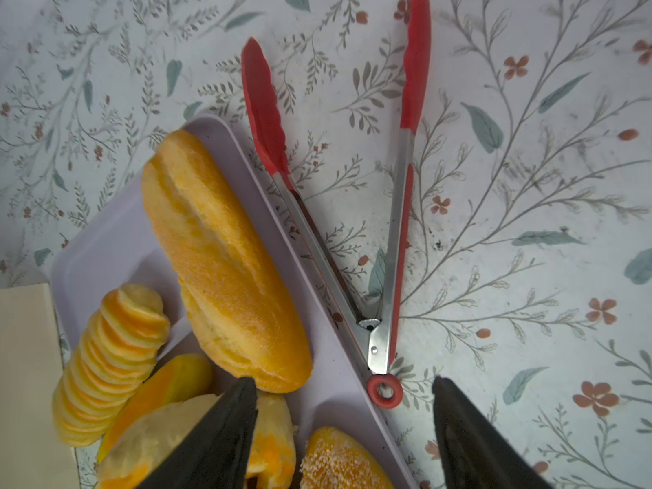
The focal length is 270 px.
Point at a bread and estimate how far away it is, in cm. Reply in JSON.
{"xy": [247, 328], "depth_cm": 16.3}
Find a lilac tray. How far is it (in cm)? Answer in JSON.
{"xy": [115, 253], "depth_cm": 27.0}
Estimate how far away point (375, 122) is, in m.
0.191
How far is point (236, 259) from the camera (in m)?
0.174
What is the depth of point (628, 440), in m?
0.149
